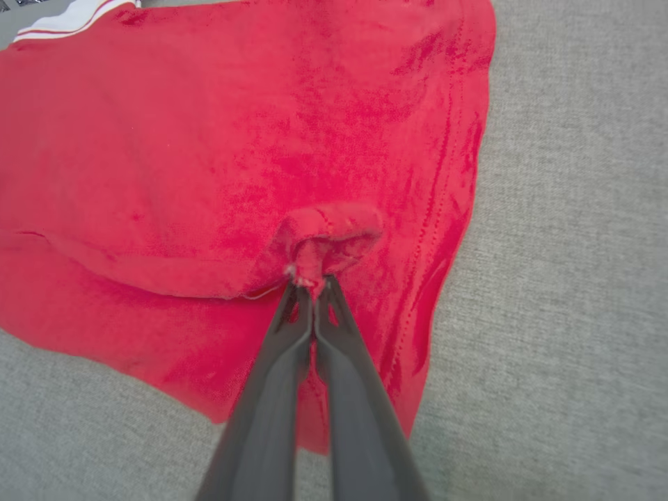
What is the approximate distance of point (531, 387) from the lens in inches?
4.84

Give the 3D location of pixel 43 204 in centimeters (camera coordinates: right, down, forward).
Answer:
(-18.0, -2.8, 19.2)

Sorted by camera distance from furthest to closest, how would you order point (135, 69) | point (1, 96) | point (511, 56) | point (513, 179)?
point (1, 96), point (135, 69), point (511, 56), point (513, 179)

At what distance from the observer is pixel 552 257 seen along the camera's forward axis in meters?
0.137

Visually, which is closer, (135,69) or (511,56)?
(511,56)

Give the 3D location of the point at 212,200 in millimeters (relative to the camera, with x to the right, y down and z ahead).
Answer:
(-61, -25, 166)

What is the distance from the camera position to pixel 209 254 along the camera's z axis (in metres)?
0.157

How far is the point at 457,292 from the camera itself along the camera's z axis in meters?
0.138

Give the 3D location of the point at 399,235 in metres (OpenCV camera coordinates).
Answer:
(0.026, -0.006, 0.144)

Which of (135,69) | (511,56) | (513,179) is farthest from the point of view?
(135,69)

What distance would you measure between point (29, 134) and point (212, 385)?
0.237m

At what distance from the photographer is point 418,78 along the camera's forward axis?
16.9 centimetres

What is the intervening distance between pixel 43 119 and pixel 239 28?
0.520ft

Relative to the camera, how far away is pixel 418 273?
0.137 meters

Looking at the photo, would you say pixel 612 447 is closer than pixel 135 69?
Yes

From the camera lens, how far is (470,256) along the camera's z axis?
5.58 inches

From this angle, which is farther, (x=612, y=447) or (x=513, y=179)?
(x=513, y=179)

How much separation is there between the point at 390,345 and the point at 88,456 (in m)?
0.147

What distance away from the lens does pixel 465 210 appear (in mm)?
144

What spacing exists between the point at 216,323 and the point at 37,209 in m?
0.152

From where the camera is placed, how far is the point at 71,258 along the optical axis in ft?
0.556

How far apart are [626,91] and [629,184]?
0.049 metres

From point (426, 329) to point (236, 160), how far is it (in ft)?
0.399
